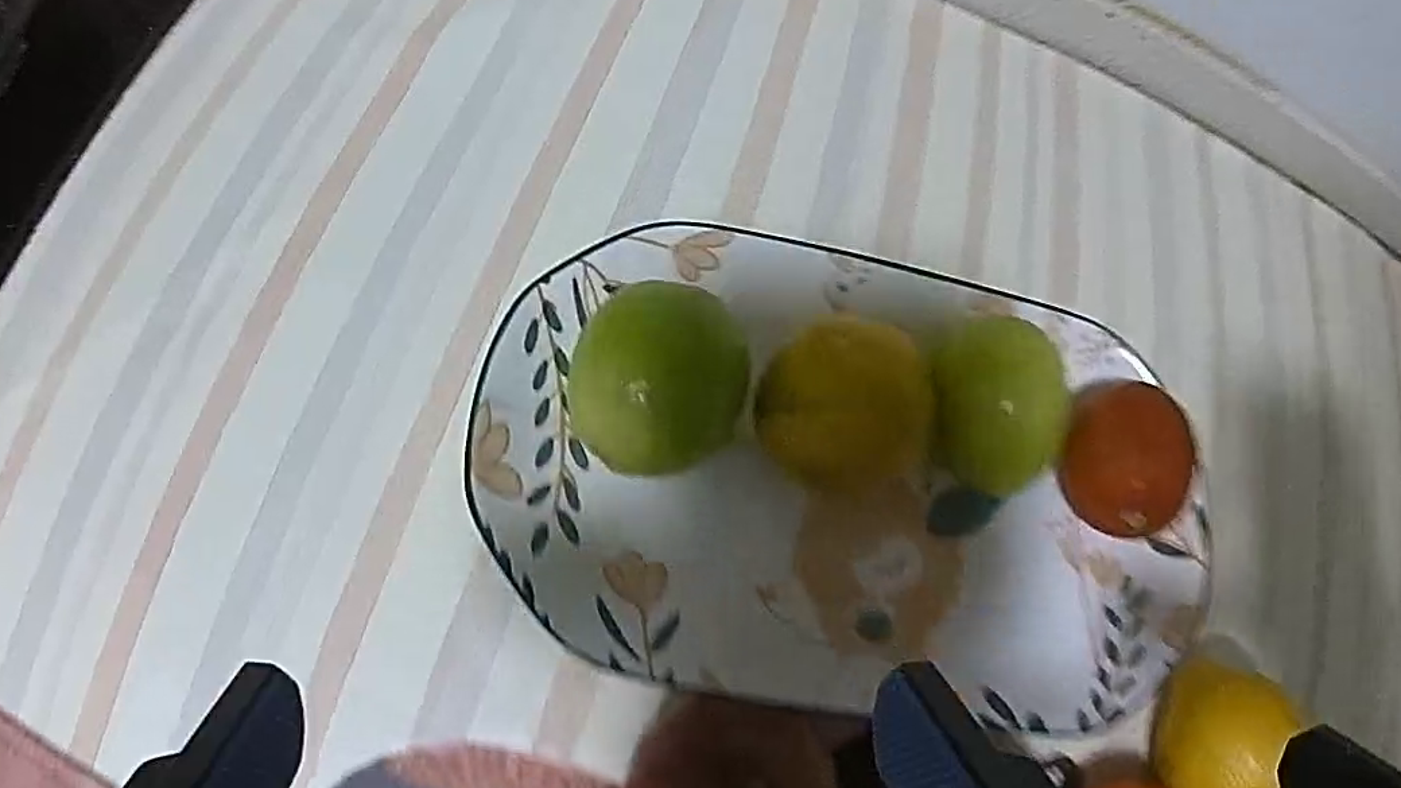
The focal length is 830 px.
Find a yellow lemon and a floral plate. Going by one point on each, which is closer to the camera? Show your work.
Yellow lemon: at (843, 399), depth ≈ 23.2 cm
Floral plate: at (715, 575), depth ≈ 26.8 cm
Compare the depths: 23.2 < 26.8
Closer: yellow lemon
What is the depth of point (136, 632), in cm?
26.7
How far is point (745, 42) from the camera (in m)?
0.350
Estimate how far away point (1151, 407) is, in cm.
23.4
